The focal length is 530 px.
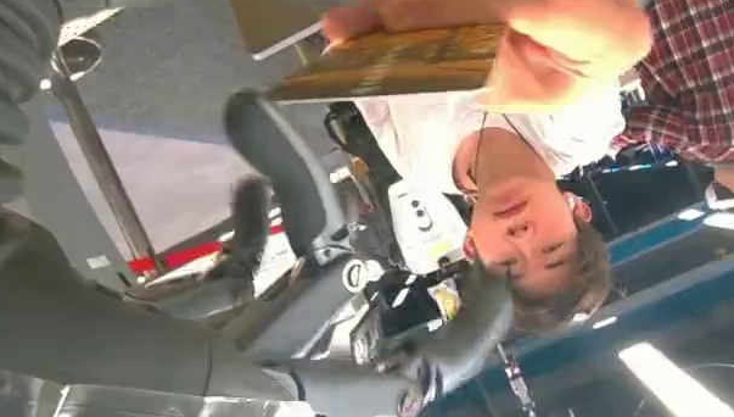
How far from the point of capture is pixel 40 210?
130.3 centimetres

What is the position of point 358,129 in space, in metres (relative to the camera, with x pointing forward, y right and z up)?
(2.210, -0.034, 0.325)

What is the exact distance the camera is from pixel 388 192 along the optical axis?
83.02 inches

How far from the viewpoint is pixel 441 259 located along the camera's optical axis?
6.830ft

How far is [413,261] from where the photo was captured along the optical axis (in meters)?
2.104

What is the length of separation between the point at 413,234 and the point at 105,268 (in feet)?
3.687

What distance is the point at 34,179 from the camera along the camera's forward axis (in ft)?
4.413

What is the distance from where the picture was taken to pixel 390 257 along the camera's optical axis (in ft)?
7.328

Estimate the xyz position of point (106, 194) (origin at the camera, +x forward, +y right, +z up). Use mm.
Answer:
(1933, -946, 50)

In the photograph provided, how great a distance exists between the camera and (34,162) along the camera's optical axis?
54.32 inches

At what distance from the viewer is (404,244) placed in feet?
6.881

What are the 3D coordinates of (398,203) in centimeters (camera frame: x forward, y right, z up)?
(208.2, 12.6, 2.0)

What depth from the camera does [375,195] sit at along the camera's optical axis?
2.214 metres
